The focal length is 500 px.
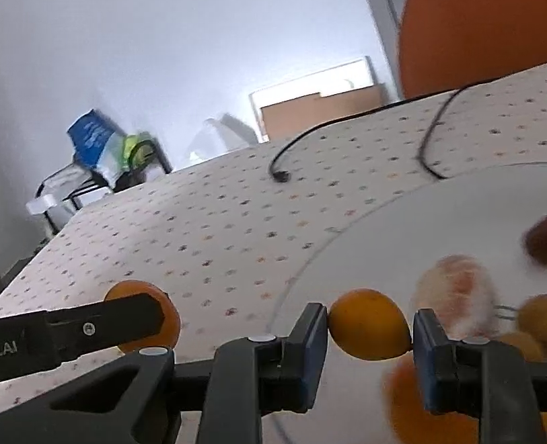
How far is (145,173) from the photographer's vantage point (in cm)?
205.0

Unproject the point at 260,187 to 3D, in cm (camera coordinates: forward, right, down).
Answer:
(48.4, -1.3, -3.3)

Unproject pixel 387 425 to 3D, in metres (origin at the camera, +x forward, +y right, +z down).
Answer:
(0.193, 0.044, 0.085)

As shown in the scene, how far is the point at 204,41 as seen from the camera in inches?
70.21

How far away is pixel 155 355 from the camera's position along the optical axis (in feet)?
0.307

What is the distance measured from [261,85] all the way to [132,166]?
60.0 cm

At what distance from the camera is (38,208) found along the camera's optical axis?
6.815ft

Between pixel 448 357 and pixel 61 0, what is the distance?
2.195m

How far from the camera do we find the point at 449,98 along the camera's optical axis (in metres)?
0.453

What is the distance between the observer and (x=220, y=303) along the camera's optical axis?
1.119ft

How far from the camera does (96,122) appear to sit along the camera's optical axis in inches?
78.19

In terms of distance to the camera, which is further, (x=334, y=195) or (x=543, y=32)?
(x=543, y=32)

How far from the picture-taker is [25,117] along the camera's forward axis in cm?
219.3

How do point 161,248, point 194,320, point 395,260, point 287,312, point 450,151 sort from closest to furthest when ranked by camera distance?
point 287,312 < point 395,260 < point 194,320 < point 450,151 < point 161,248

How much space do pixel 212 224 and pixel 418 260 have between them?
230 mm

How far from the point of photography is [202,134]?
69.44 inches

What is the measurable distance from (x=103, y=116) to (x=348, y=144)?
5.997 feet

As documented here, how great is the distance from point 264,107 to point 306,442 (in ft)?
5.606

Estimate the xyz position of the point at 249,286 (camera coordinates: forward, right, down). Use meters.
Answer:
(0.343, -0.017, 0.044)

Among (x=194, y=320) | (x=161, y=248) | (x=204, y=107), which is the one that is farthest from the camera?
(x=204, y=107)

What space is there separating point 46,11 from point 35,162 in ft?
2.502

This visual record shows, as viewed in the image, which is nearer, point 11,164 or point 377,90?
point 377,90

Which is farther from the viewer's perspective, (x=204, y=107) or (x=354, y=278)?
(x=204, y=107)
